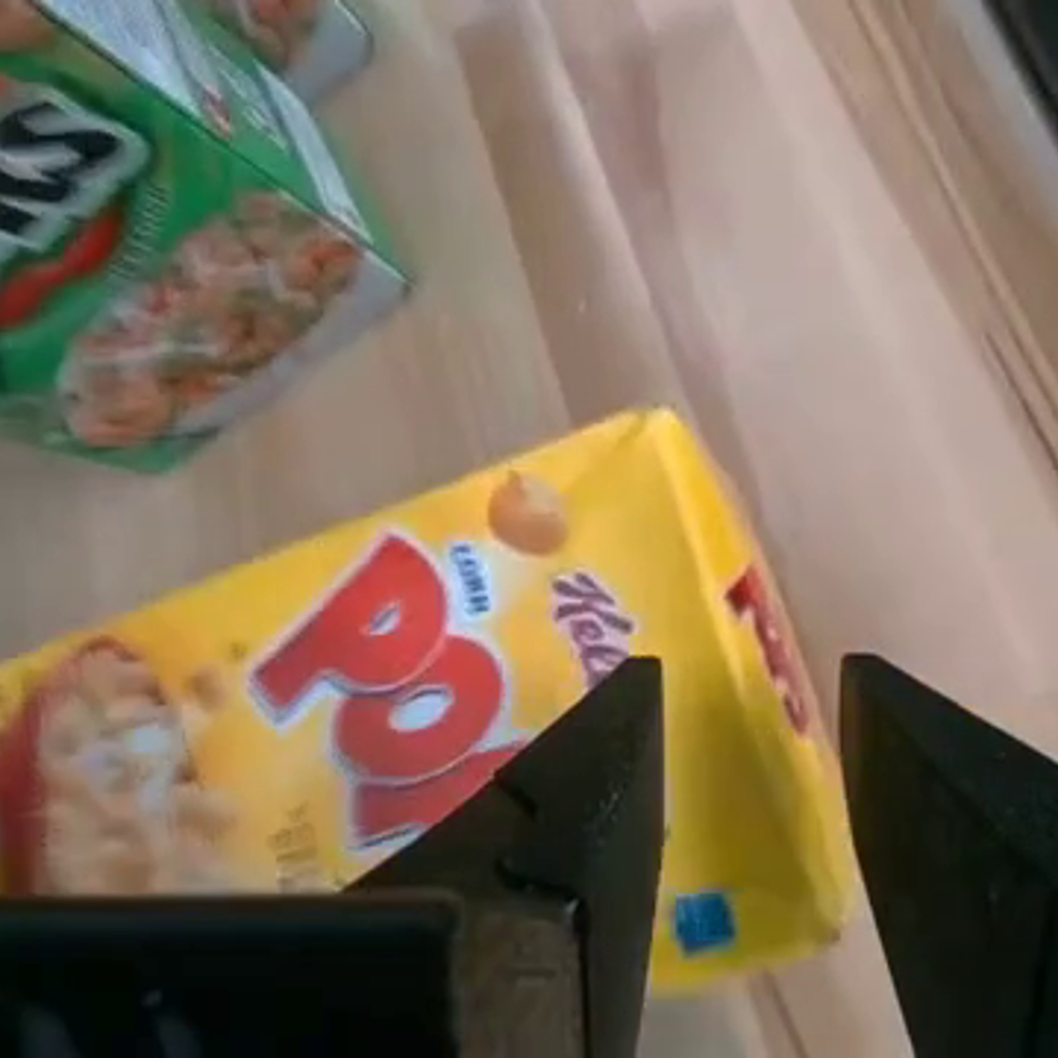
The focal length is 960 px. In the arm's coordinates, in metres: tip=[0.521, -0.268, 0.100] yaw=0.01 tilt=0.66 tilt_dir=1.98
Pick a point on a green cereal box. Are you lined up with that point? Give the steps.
Green cereal box: pixel (48, 254)
Going straight down, the gripper lands at: (825, 709)
Gap right in the picture: about -0.106 m
Gap up in the picture: about 0.065 m
Picture right, in the arm's axes = (cos(yaw), sin(yaw)) = (cos(0.01), sin(0.01)) = (1.000, 0.010)
Picture up, in the arm's axes = (-sin(yaw), cos(yaw)) = (-0.010, 1.000)
Move = gap right * picture right + gap up * picture up = -0.106 * (1.000, 0.010) + 0.065 * (-0.010, 1.000) = (-0.107, 0.064) m
New position = tip + move = (0.521, -0.268) + (-0.107, 0.064) = (0.414, -0.204) m
Distance to move = sqrt((-0.107)^2 + 0.064^2) = 0.125 m
Lined up (within 0.02 m)? 0.125 >= 0.02, so no
